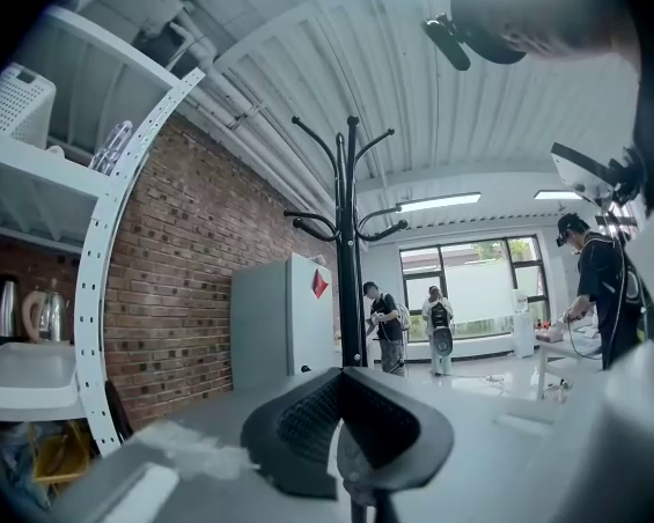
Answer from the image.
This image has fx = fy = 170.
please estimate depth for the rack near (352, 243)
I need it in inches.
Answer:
It's roughly 15.1 inches from the lens.
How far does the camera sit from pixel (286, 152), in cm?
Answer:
134.4 centimeters, roughly.
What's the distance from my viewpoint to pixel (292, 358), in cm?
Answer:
It's about 77.0 centimeters away.
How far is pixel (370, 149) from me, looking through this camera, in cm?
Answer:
173.8 centimeters from the camera.
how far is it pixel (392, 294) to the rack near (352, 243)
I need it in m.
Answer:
It's about 3.448 meters.
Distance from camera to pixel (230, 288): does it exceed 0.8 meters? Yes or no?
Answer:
Yes.
